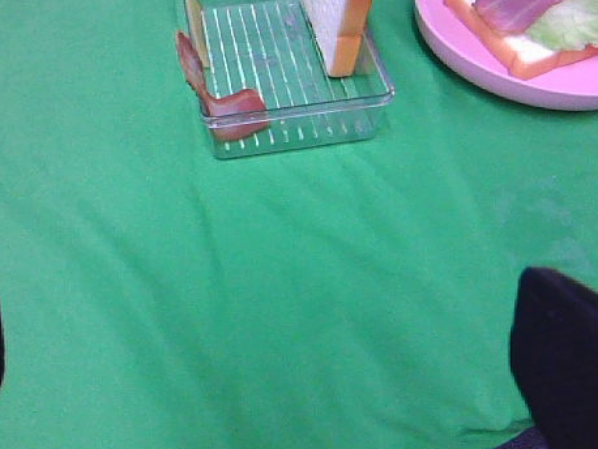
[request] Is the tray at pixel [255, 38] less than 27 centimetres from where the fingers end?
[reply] nope
